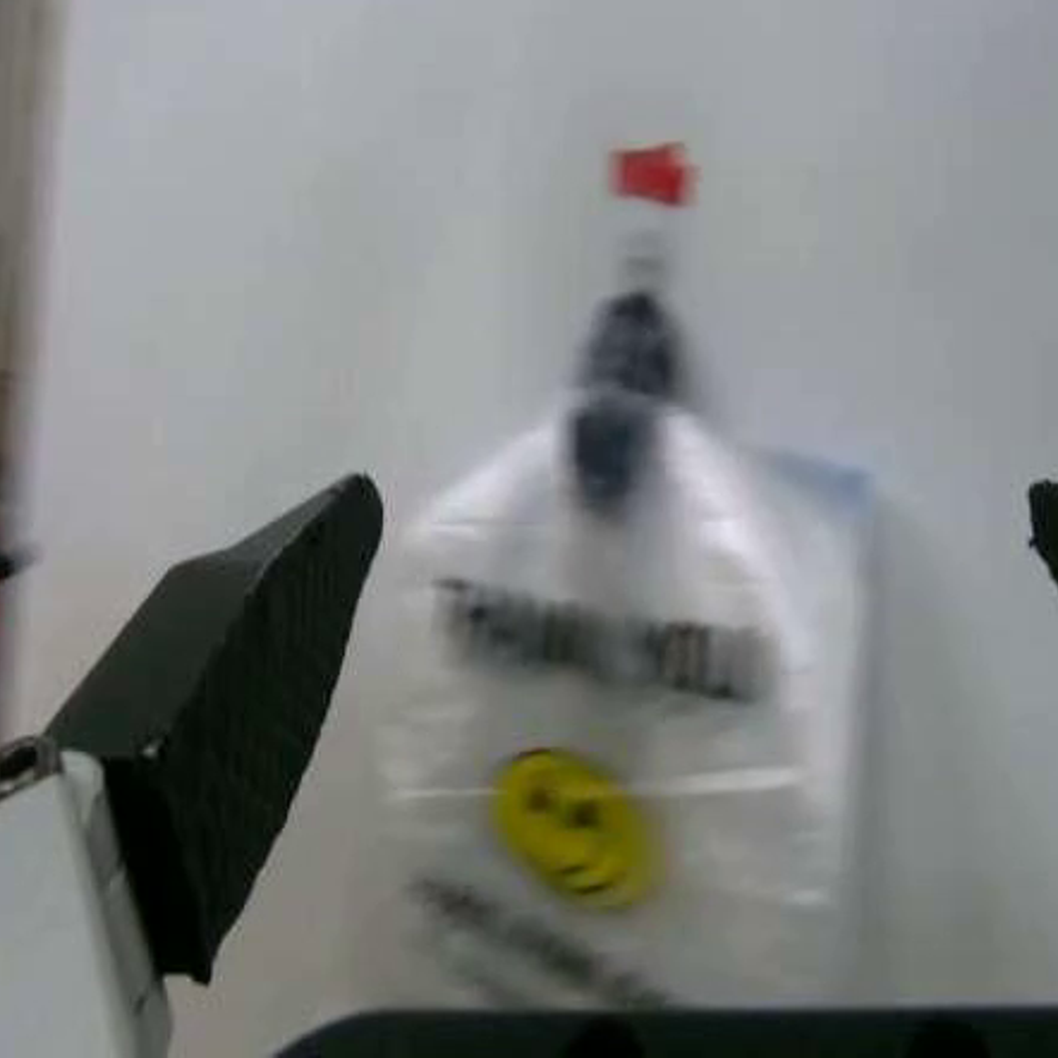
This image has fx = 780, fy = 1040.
Please report the distance between the lens and the yellow smiley at x=570, y=824. Answer in inches.
Answer: 18
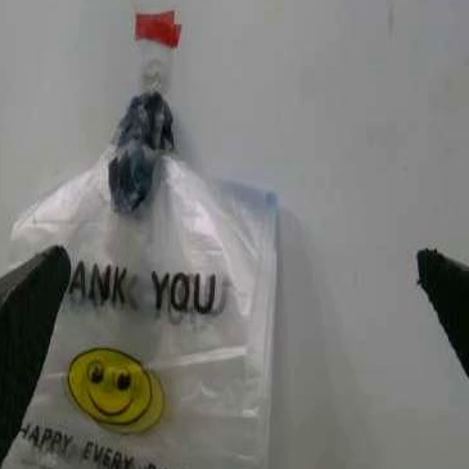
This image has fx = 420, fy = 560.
Please report the distance between the lens and the yellow smiley at x=115, y=391. Answer in inches.
Answer: 18
